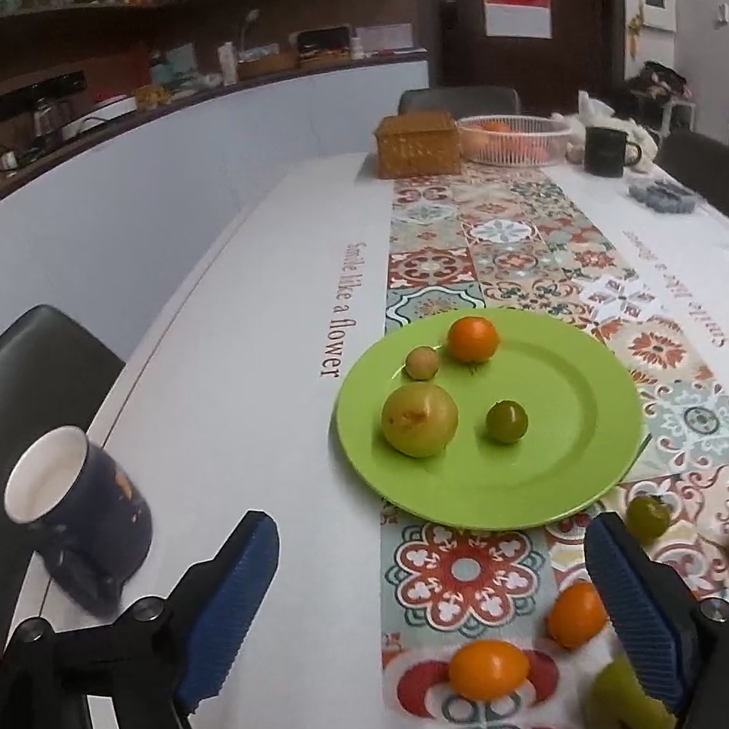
Q: Would the orange go between two walls 8cm apart? Reply YES or NO.
A: YES
Q: Camera distance of the white table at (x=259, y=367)?
A: 40.3cm
Q: Which of the orange or the dark blue mug is the shorter distance from the camera?
A: the dark blue mug
Q: Tell me: the green plate or the patterned runner, which is nearer the camera?
A: the green plate
